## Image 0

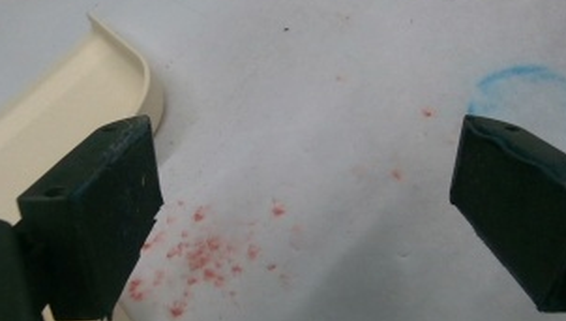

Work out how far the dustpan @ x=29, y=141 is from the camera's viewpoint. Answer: Roughly 20.8 cm
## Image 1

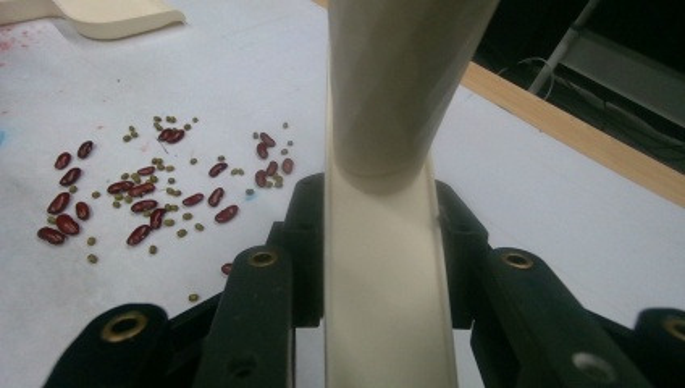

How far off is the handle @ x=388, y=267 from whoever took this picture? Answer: Roughly 7.9 cm
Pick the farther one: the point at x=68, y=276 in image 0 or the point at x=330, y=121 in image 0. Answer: The point at x=330, y=121 in image 0
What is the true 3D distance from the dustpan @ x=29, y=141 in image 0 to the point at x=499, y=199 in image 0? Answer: Roughly 21.5 cm
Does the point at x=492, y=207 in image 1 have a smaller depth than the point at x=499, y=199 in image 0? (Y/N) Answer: N
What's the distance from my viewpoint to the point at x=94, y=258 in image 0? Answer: Roughly 7.5 cm
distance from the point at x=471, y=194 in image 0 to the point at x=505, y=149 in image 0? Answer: Roughly 1.6 cm
